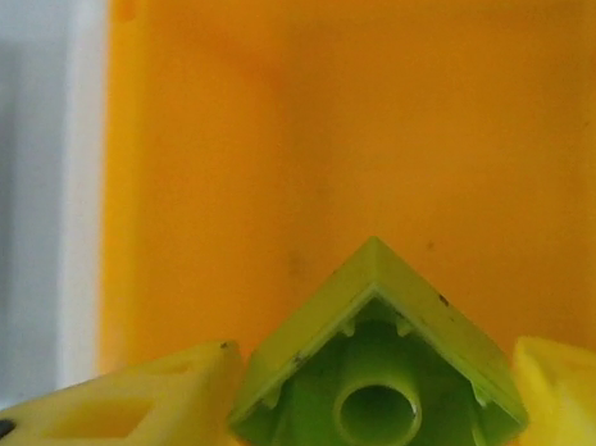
Operator: Compute the distance from the fingertips to the orange-yellow bin seen at [400, 110]. Report lengths in centimeters.
Robot: Measured from the fingertips, the orange-yellow bin seen at [400, 110] is 9.6 cm away.
Operator: What's the straight-line gap from fingertip to the lime green lego seen at [377, 373], in centimeters?
Robot: The gap between the jaw tips and the lime green lego seen at [377, 373] is about 1.2 cm.
